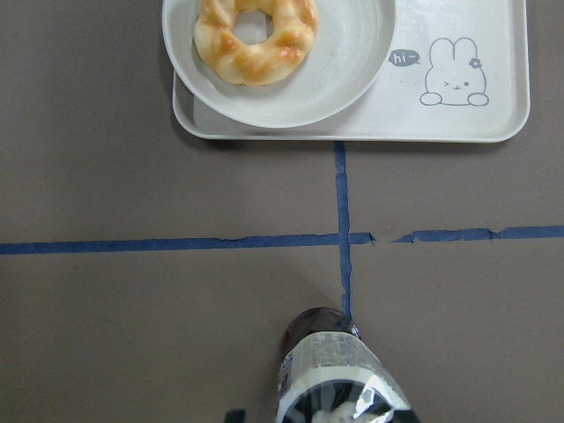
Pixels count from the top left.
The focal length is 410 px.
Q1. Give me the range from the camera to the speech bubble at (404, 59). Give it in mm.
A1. 367

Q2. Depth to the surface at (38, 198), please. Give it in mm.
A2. 367

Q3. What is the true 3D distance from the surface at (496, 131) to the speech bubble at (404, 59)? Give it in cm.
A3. 10.3

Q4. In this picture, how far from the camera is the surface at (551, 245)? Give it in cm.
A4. 35.1

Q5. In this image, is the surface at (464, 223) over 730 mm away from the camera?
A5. no

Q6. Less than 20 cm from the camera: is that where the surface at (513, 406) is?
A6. no

